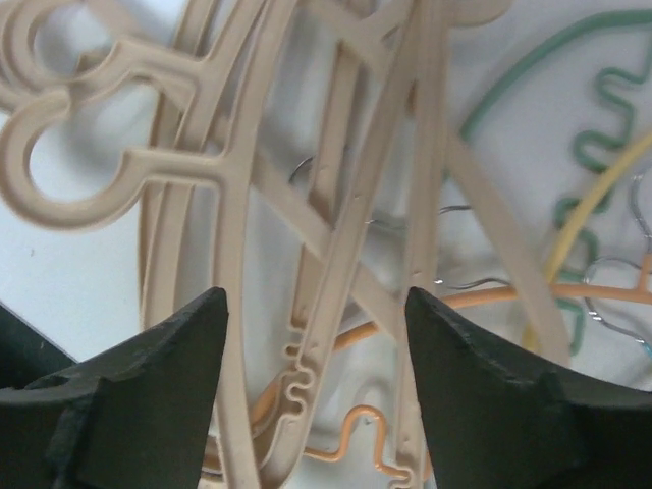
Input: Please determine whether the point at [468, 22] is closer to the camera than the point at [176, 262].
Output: no
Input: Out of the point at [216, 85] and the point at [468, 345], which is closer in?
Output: It's the point at [468, 345].
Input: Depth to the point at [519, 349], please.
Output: 9.2 cm, roughly.
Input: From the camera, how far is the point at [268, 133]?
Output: 27.0 cm from the camera.
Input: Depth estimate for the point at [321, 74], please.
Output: Somewhere near 27.8 cm.
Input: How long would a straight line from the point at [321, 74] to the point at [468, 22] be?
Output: roughly 10.6 cm
